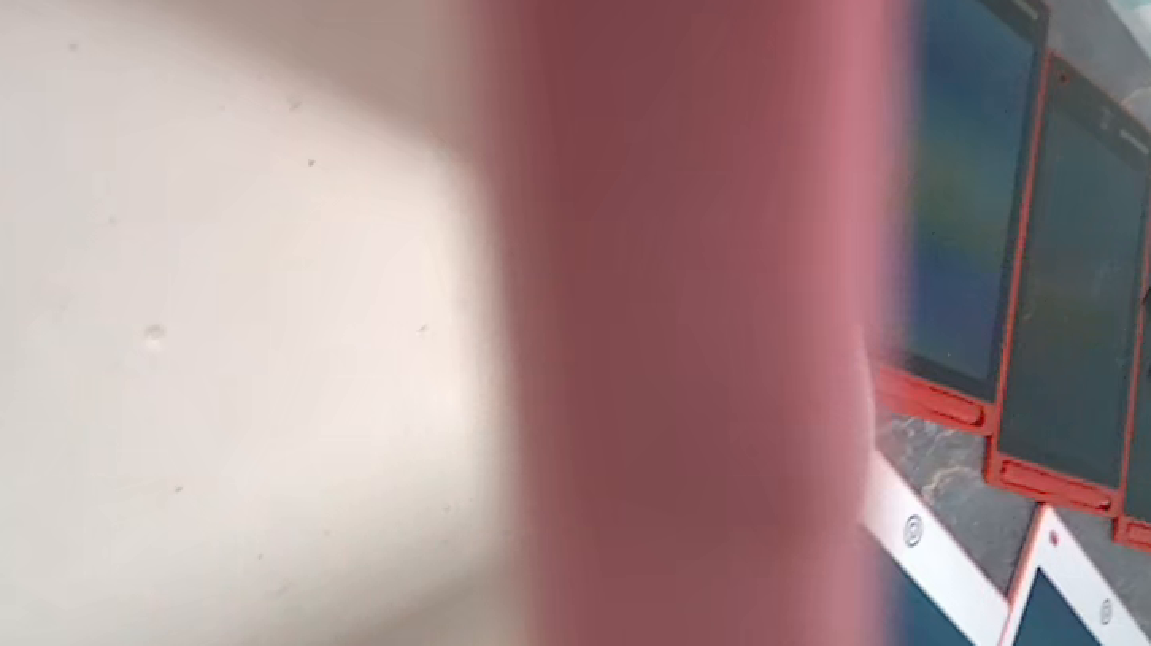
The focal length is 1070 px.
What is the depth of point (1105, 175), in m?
0.648
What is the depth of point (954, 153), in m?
0.531
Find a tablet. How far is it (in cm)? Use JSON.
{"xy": [1061, 430], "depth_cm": 58.1}
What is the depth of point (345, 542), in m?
0.294
